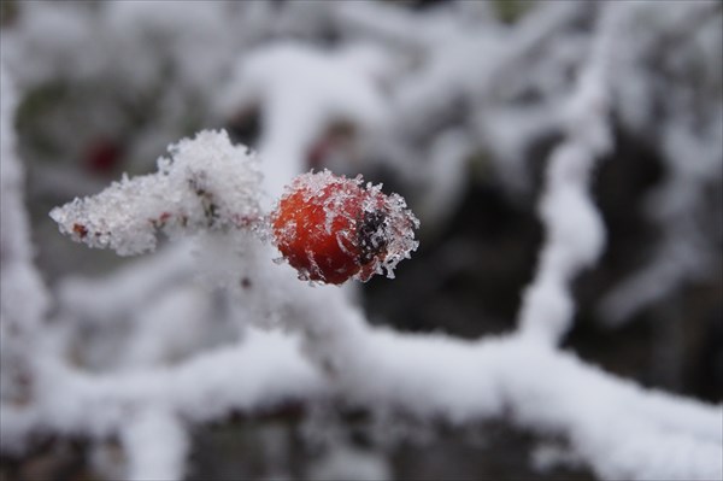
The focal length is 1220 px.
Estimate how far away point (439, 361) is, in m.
0.195
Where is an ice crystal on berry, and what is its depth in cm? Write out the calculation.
Location: (341, 228)
Edge pixels: (271, 218), (417, 241)
Apparent span = √((417 - 271)² + (241 - 218)²) = 148 px
Actual span ≈ 1.6 cm
Depth = focal length · actual span / apparent span = 1220 · 1.6 / 148 = 13.2 cm
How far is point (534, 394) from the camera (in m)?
0.189
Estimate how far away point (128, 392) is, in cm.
19.6
